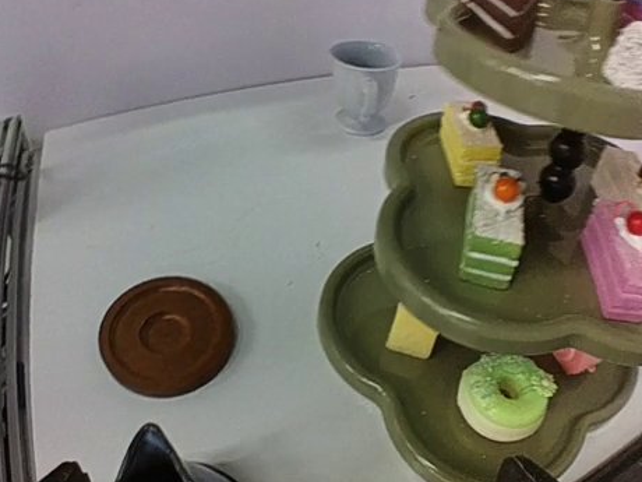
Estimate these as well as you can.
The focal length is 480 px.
How far is the spot at [507, 264] from where the picture was taken? Roughly is fine. -> The depth is 23 centimetres.
Which of the spot at [271, 288] and the spot at [551, 387] is at the front, depth-wise? -> That's the spot at [551, 387].
Next: the spot at [90, 422] or the spot at [422, 52], which is closer to the camera? -> It's the spot at [90, 422].
Where along the depth axis is the spot at [80, 281], counting from the camera? Roughly is fine. -> Roughly 40 centimetres from the viewpoint.
Estimate the distance between the camera and the spot at [4, 280]. Roughly is fine. -> Somewhere near 39 centimetres.
What is the distance between the spot at [422, 52] and the spot at [80, 281], measured point to point? Roughly is fine. -> I get 62 centimetres.
